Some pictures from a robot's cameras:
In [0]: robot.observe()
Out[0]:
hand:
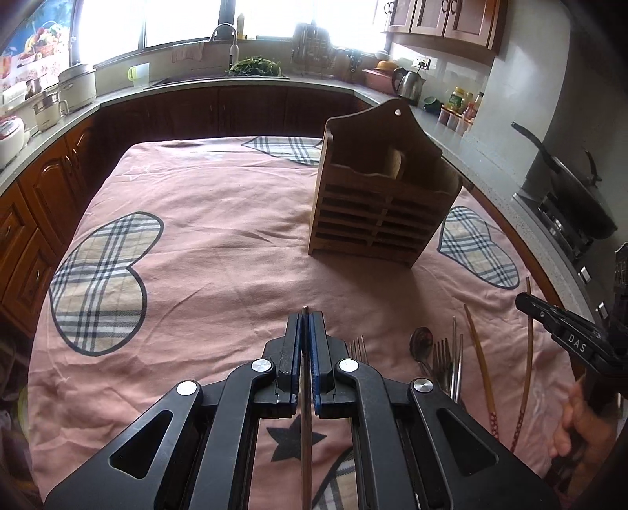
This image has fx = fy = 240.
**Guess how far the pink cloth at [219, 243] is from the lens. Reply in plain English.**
Somewhere near 27.4 centimetres.

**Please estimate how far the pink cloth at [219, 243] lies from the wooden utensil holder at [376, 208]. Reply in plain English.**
It's about 18.0 centimetres.

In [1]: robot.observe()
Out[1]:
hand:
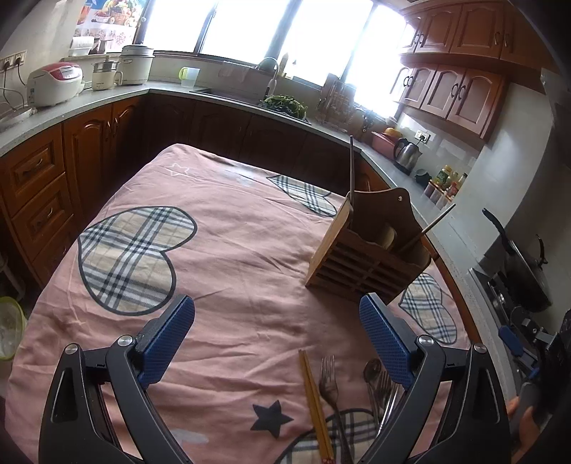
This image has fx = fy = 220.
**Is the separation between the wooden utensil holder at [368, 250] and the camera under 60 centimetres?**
Yes.

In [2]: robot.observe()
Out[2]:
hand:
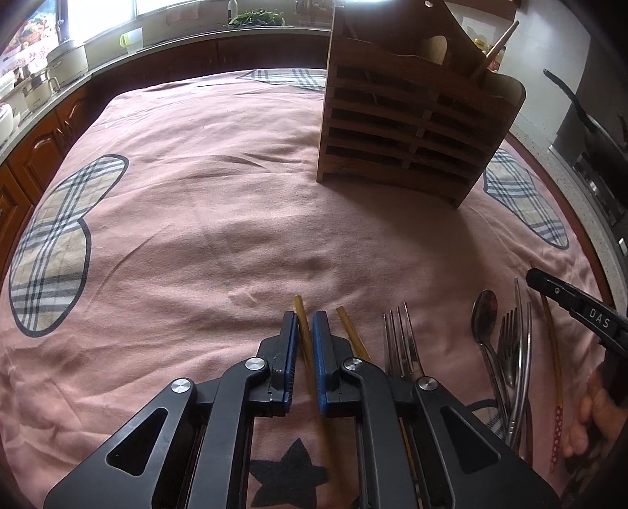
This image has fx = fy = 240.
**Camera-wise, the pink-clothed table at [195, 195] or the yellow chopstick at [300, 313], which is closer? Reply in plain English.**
The yellow chopstick is closer.

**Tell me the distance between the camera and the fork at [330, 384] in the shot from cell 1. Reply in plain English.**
21.4 centimetres from the camera.

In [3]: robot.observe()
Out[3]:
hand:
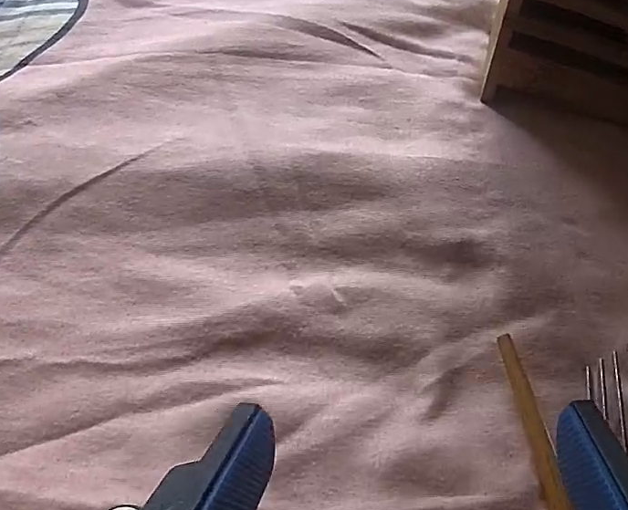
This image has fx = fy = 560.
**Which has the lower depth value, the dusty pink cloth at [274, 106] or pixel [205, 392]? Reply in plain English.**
The nearer one is pixel [205, 392].

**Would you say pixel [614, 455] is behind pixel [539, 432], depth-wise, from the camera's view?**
No.

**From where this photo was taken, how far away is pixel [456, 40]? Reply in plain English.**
The depth is 23.2 centimetres.

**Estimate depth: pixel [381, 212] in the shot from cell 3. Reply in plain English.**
Pixel [381, 212] in the shot from cell 3 sits about 17.5 centimetres away.

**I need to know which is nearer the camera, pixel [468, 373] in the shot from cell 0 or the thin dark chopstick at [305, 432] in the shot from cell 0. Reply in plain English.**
Going with the thin dark chopstick at [305, 432] in the shot from cell 0.

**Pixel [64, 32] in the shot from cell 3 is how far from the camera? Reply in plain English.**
I'd say 22.7 centimetres.

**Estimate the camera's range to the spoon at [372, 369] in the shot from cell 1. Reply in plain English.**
The depth is 23.2 centimetres.

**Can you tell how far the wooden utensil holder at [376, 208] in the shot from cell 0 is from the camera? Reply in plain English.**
Maybe 23.5 centimetres.

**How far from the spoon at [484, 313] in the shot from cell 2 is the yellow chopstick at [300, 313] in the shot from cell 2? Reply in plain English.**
Roughly 12.0 centimetres.

